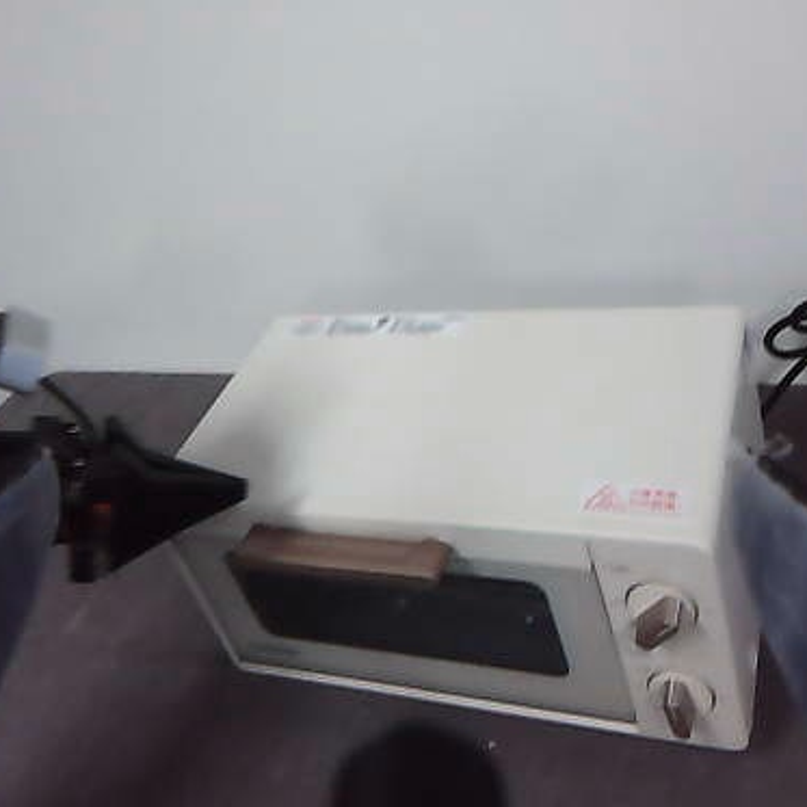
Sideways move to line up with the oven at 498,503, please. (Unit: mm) right 53 mm
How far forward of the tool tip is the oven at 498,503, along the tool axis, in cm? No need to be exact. around 35 cm
